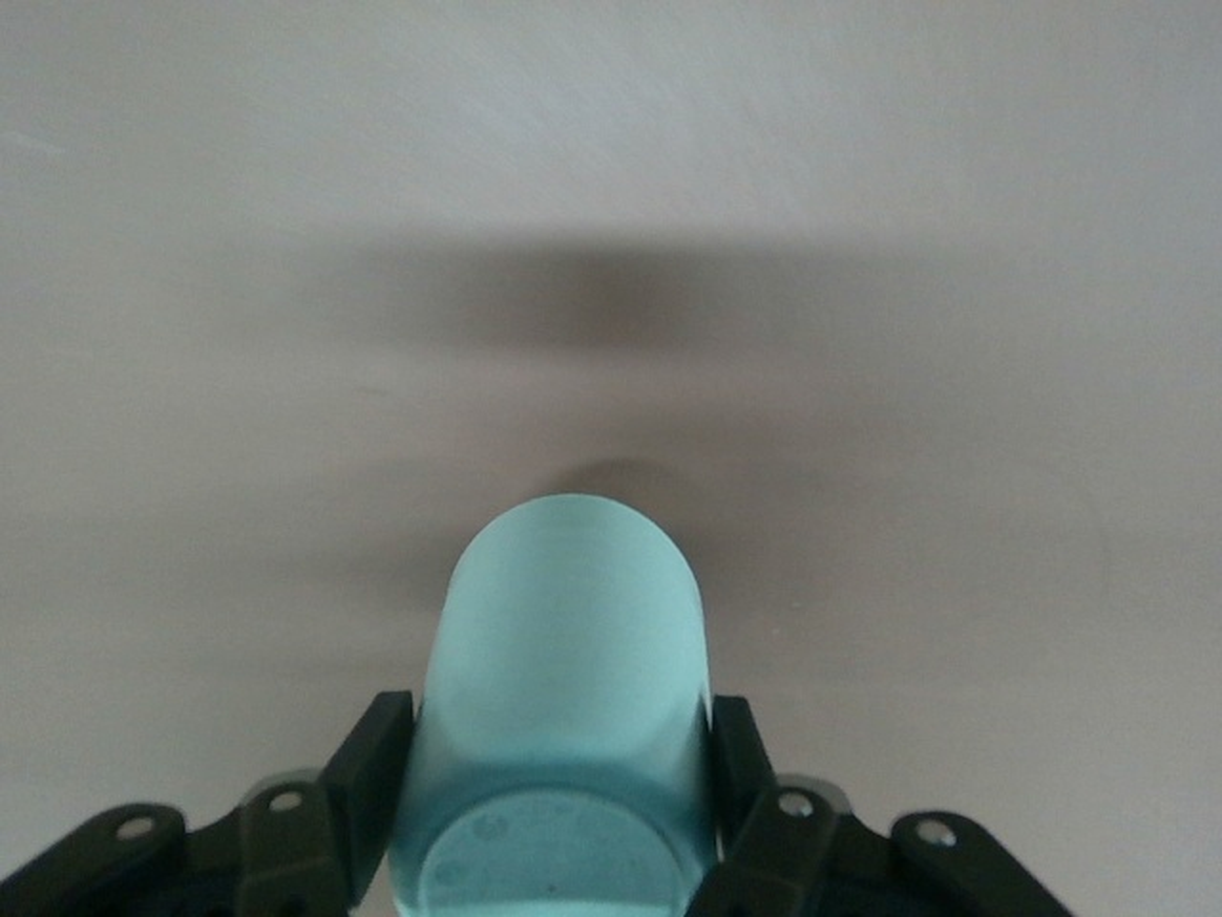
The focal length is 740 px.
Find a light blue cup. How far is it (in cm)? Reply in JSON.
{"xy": [554, 801], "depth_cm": 11.1}
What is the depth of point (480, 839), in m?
0.112
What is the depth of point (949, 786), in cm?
27.7
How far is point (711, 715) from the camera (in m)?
0.144
